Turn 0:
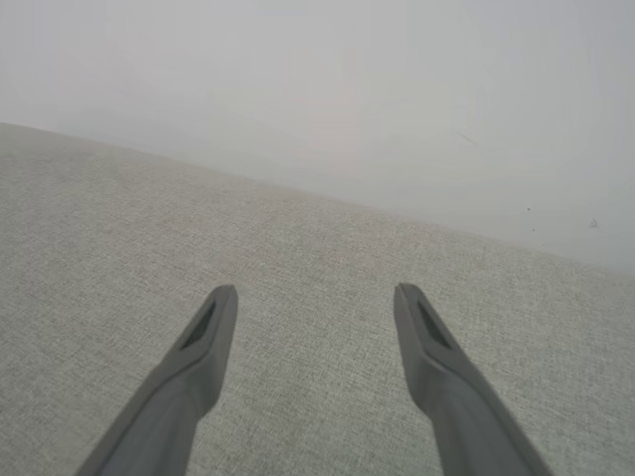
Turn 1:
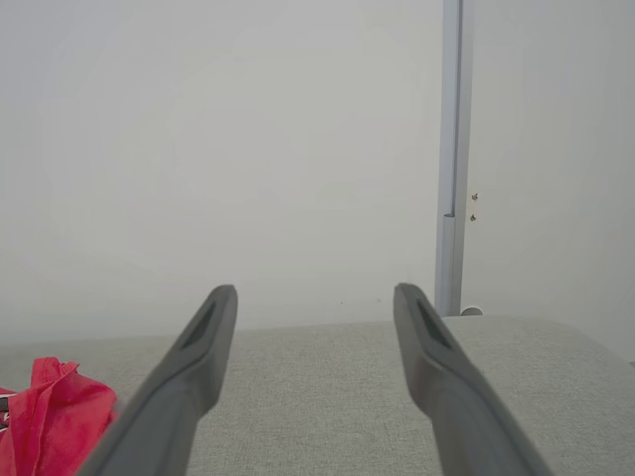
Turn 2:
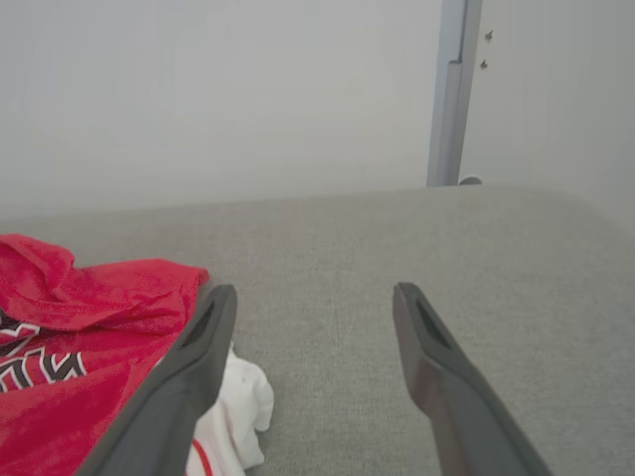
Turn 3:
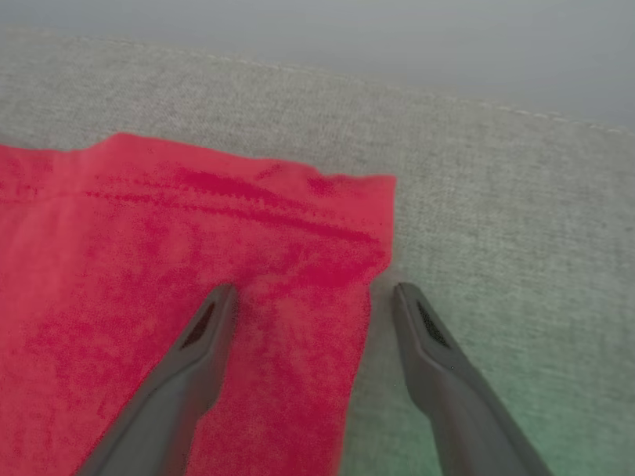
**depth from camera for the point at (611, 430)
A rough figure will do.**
About 0.12 m

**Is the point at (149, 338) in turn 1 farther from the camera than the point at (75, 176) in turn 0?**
Yes

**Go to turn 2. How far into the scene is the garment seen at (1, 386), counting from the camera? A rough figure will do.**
About 0.23 m

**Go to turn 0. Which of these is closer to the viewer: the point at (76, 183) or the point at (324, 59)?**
The point at (76, 183)

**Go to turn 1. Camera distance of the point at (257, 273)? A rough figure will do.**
About 0.67 m

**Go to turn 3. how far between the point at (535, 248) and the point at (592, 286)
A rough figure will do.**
About 0.02 m

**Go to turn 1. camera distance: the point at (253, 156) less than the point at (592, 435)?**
No

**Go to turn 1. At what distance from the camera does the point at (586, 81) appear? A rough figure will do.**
About 0.69 m

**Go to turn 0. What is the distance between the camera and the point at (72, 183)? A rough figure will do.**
About 0.35 m

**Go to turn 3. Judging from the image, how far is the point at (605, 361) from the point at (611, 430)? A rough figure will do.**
About 0.02 m

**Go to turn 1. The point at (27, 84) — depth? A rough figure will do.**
About 0.56 m

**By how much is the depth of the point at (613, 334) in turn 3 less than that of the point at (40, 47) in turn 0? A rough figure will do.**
0.45 m

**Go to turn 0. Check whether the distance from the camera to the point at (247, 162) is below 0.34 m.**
No

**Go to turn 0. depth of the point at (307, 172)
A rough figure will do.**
About 0.51 m

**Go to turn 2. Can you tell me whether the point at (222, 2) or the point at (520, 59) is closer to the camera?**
The point at (222, 2)

